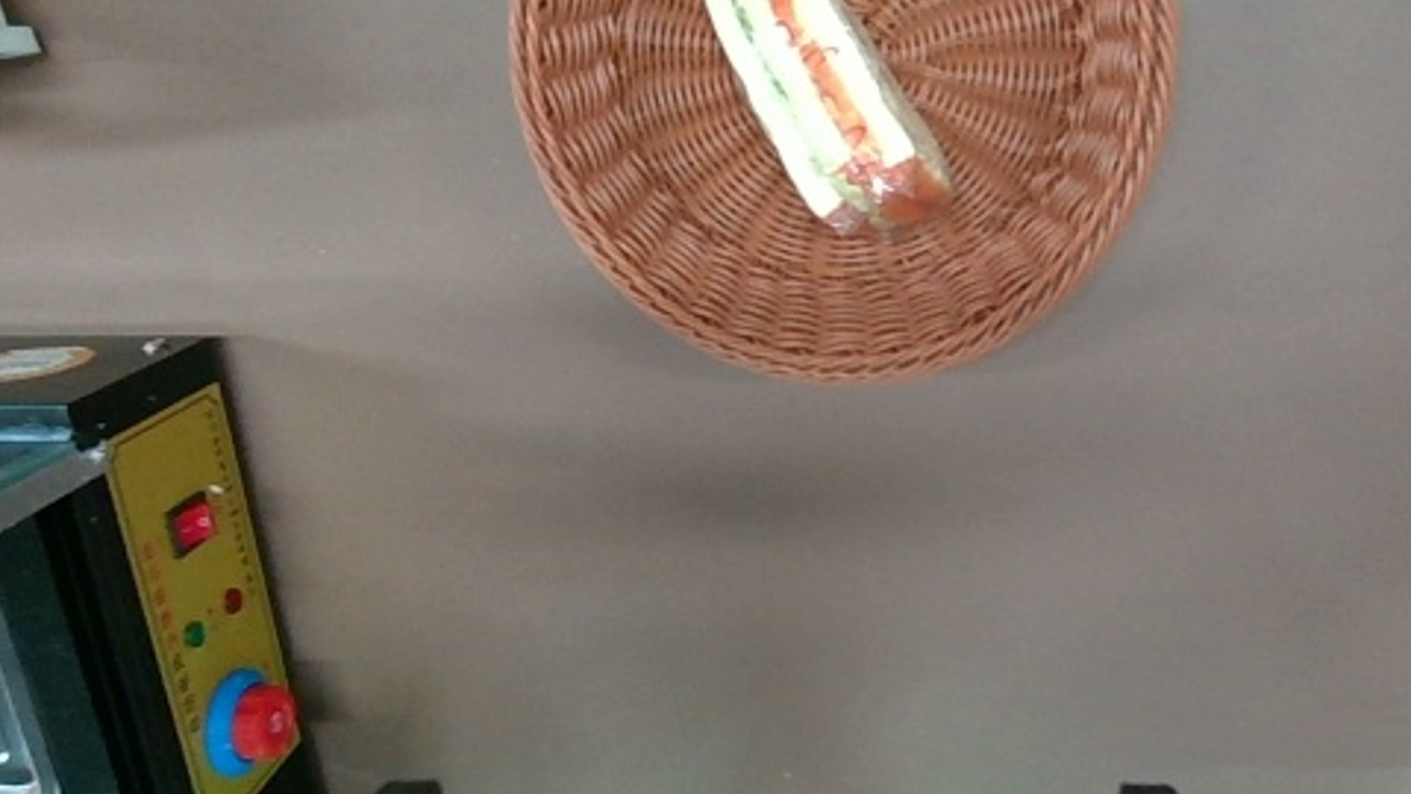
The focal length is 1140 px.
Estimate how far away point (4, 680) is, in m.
0.556
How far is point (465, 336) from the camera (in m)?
0.612
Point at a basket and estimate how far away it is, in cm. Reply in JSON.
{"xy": [636, 189], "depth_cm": 55.7}
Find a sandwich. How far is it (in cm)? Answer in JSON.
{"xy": [815, 74], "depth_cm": 46.5}
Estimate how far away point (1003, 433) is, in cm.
61.8
